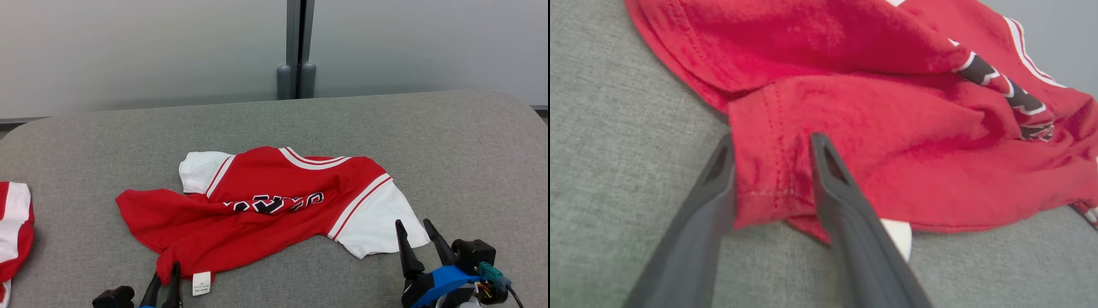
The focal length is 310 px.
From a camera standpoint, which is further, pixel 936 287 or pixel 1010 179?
pixel 1010 179

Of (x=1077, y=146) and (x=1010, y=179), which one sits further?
(x=1077, y=146)

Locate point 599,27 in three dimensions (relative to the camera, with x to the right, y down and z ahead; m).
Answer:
(-0.103, -0.058, 0.122)

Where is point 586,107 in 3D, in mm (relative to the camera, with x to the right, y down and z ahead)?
(-90, -17, 103)

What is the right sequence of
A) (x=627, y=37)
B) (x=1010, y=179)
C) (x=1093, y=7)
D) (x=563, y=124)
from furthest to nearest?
(x=1093, y=7) > (x=1010, y=179) > (x=627, y=37) > (x=563, y=124)

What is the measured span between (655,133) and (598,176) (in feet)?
0.082

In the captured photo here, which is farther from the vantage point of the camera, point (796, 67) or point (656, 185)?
point (796, 67)

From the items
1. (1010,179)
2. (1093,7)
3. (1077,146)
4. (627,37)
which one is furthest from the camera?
(1093,7)

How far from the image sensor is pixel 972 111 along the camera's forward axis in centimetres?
17.7

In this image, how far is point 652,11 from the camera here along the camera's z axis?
12.2cm

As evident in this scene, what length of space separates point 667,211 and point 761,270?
40 millimetres

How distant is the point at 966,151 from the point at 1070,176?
0.087 metres

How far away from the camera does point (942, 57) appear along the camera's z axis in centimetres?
16.6

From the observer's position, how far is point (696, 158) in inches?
4.57

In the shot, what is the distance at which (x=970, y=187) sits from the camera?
175 mm

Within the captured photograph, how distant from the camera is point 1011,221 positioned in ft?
0.600

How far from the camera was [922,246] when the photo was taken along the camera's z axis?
0.504 feet

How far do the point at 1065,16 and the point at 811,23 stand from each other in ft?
2.770

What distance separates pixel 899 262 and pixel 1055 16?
2.950 ft

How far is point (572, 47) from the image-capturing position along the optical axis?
111 millimetres

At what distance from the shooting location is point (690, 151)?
11.6cm

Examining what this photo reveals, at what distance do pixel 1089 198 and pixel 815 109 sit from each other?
223 millimetres

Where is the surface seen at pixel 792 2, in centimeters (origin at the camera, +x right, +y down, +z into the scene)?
(-1.5, -7.3, 14.0)
